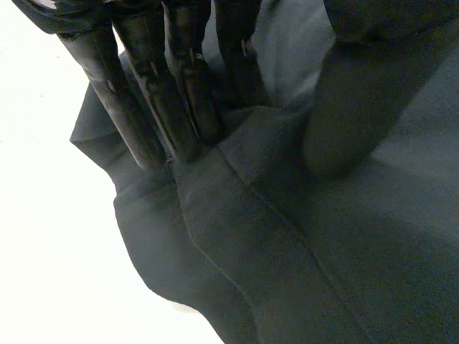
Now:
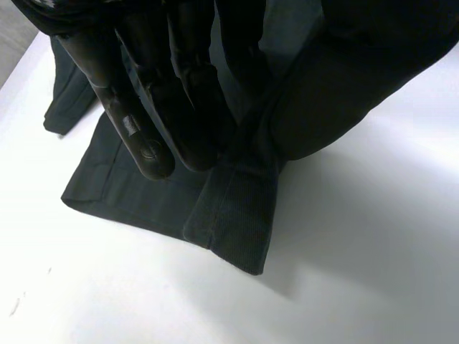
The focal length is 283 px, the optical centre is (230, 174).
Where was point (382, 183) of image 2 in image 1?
out of view
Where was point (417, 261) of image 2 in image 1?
out of view
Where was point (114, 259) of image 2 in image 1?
out of view
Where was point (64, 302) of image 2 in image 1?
out of view
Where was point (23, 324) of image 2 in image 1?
out of view
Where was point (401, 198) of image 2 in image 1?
out of view
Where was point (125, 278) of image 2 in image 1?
out of view
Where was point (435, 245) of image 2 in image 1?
out of view
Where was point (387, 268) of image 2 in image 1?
out of view
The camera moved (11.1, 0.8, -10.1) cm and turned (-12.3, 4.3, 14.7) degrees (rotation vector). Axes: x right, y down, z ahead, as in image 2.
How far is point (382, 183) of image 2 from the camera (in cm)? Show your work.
Match in image 1: out of view, so can't triangulate
Estimated depth ≈ 14.4 cm
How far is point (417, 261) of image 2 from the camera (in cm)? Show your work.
Match in image 1: out of view, so can't triangulate
Estimated depth ≈ 12.7 cm
